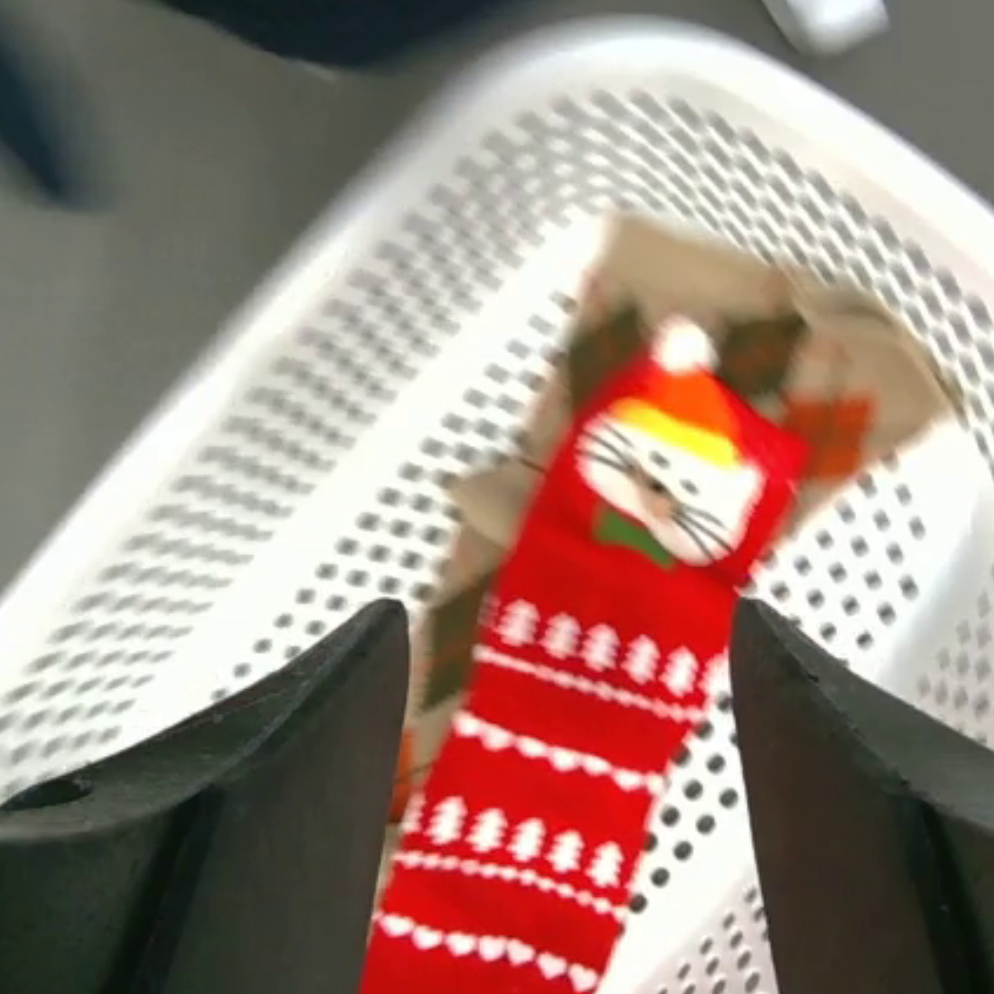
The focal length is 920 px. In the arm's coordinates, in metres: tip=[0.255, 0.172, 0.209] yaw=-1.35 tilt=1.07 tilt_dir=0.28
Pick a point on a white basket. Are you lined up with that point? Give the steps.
White basket: pixel (992, 576)
Going straight down, the gripper lands at: (624, 646)
Gap right in the image ≈ 0.116 m
Gap up in the image ≈ 0.021 m
Image right, in the arm's axes = (cos(yaw), sin(yaw)) = (cos(-1.35), sin(-1.35)) = (0.219, -0.976)
Image up, in the arm's axes = (-sin(yaw), cos(yaw)) = (0.976, 0.219)
Move = gap right × image right + gap up × image up = 0.116 × (0.219, -0.976) + 0.021 × (0.976, 0.219) = (0.046, -0.109) m
Goal = tip + move = (0.255, 0.172) + (0.046, -0.109) = (0.301, 0.063) m
Length of the move = √(0.046² + (-0.109)²) = 0.118 m
Lined up (within 0.02 m)? 0.118 ≥ 0.02, so no
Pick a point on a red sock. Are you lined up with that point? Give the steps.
Red sock: pixel (600, 661)
Going straight down, the gripper lands at: (624, 646)
Gap right in the image ≈ -0.008 m
Gap up in the image ≈ -0.004 m
Image right, in the arm's axes = (cos(yaw), sin(yaw)) = (cos(-1.35), sin(-1.35)) = (0.219, -0.976)
Image up, in the arm's axes = (-sin(yaw), cos(yaw)) = (0.976, 0.219)
Move = gap right × image right + gap up × image up = -0.008 × (0.219, -0.976) + (-0.004) × (0.976, 0.219) = (-0.006, 0.007) m
Goal = tip + move = (0.255, 0.172) + (-0.006, 0.007) = (0.249, 0.179) m
Length of the move = √((-0.006)² + 0.007²) = 0.009 m
Lined up (within 0.02 m)? 0.009 < 0.02, so yes
